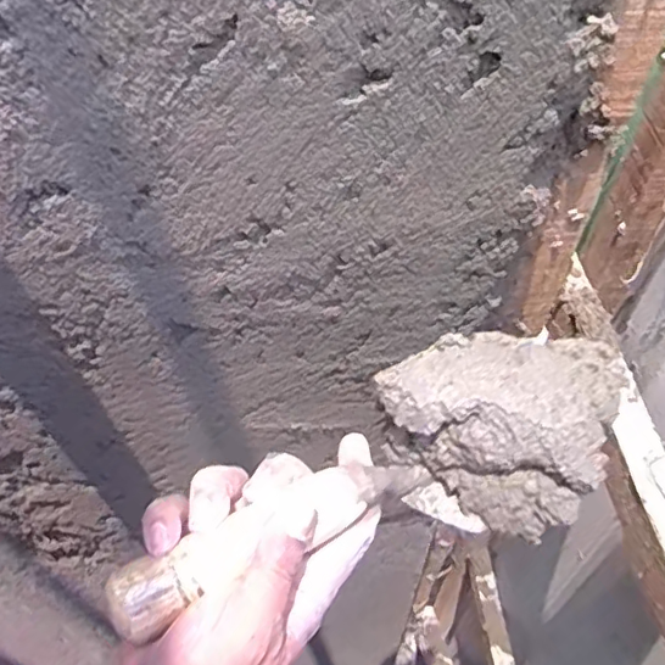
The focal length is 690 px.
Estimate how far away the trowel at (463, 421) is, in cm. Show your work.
Edges: (109, 579), (603, 450)
True size: about 25.4 cm
Apparent size = sqrt((603 - 109)^2 + (579 - 450)^2) = 511 px
Depth = focal length * true size / apparent size = 690 * 25.4 / 511 = 34.3 cm
